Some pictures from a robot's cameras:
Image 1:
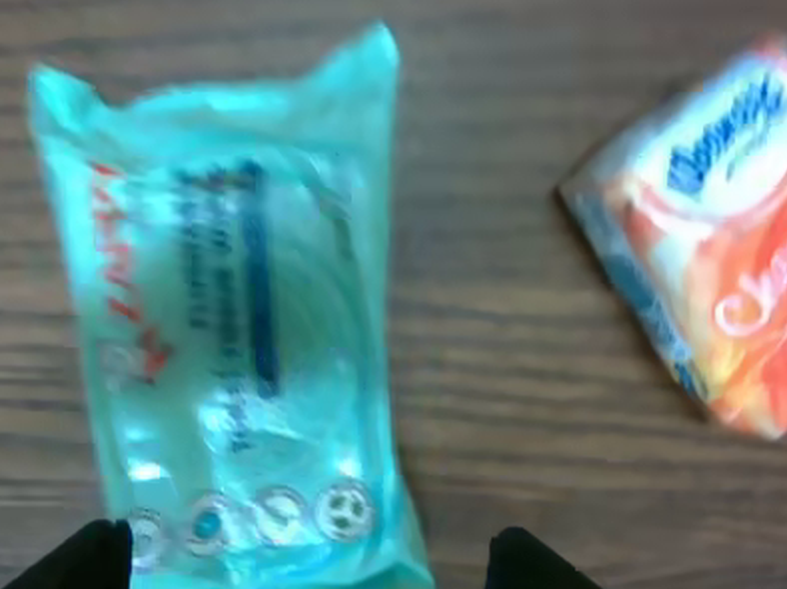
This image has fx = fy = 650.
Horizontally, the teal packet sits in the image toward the left.
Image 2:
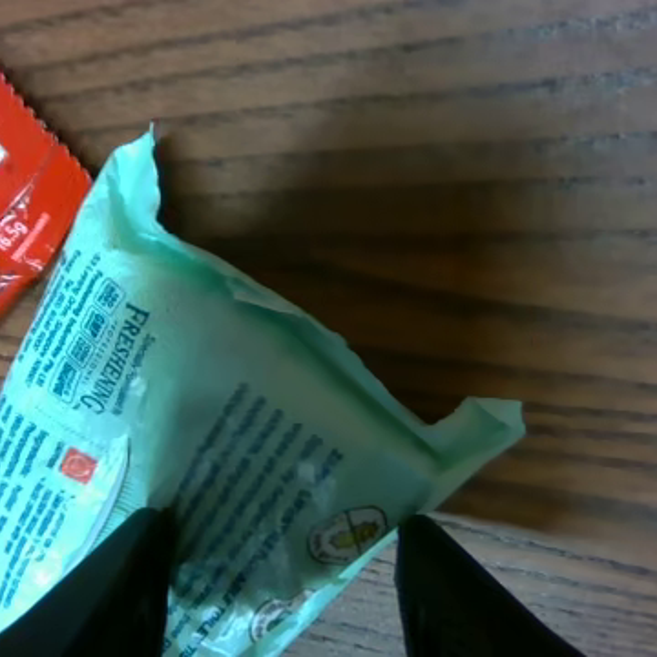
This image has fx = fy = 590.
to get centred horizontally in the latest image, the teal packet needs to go right.
